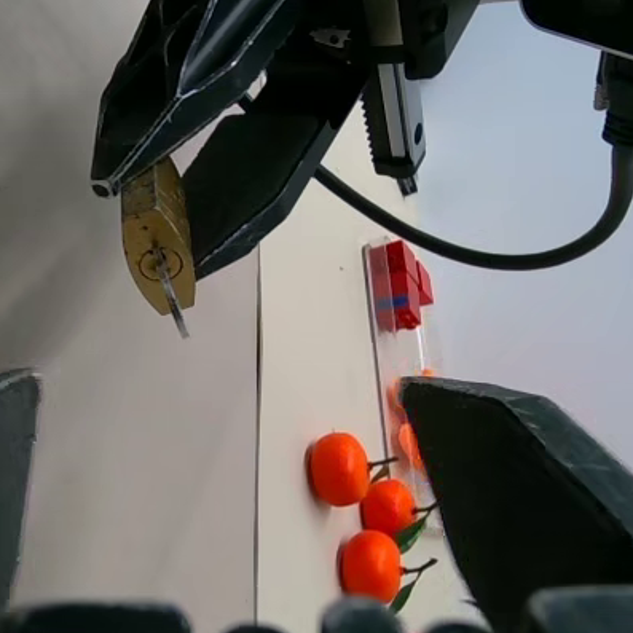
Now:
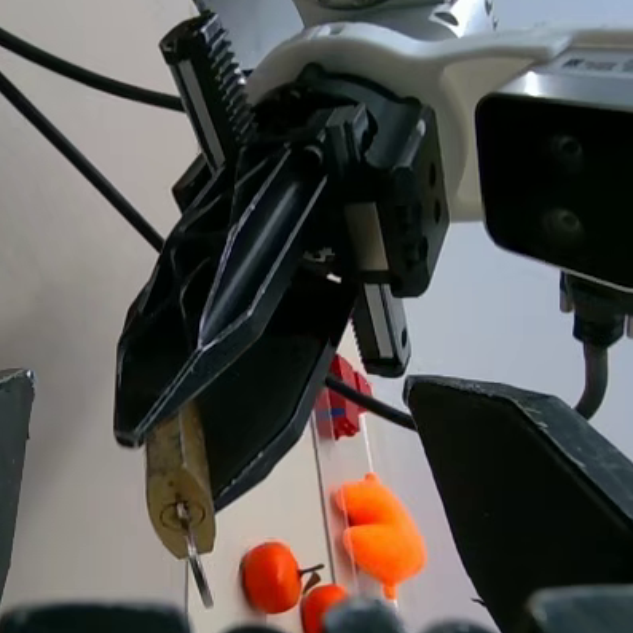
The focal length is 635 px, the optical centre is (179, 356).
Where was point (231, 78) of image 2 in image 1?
out of view
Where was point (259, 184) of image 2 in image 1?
out of view
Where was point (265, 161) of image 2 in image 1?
out of view
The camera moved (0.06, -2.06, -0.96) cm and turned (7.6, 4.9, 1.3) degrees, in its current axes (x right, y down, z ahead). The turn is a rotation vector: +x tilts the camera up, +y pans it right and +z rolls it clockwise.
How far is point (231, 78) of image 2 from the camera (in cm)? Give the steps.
Match in image 1: out of view, so can't triangulate
Depth: about 12.3 cm
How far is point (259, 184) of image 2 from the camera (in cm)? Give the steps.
Match in image 1: out of view, so can't triangulate
Depth: about 11.0 cm
